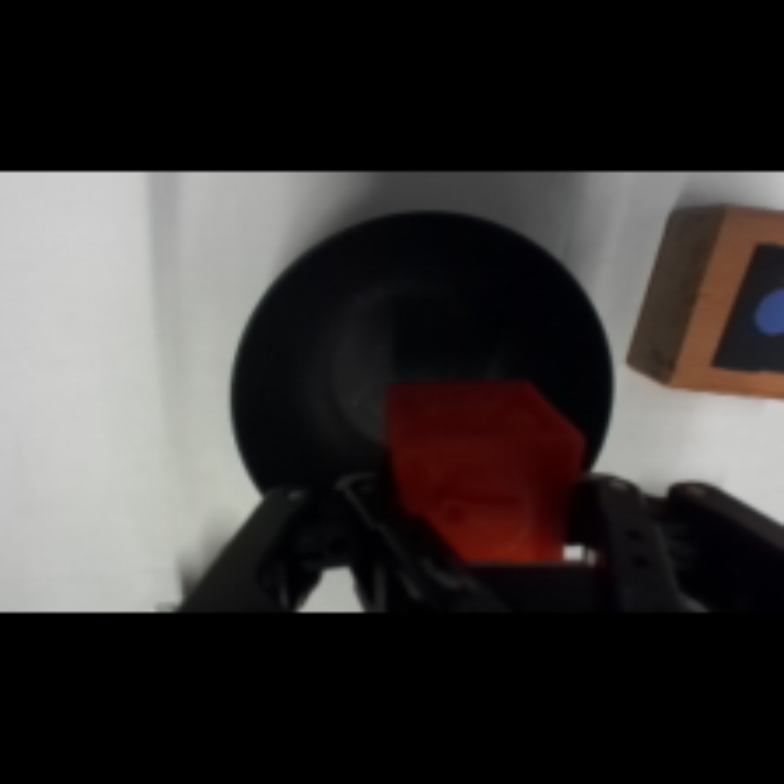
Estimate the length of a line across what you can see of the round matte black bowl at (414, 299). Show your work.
True span ≈ 15.9 cm
Edges: (239, 363), (601, 329)
Span in pixels = √((601 - 239)² + (363 - 329)²) = 364 px
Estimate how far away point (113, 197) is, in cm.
21.8
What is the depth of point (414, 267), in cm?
22.1
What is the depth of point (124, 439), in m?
0.260
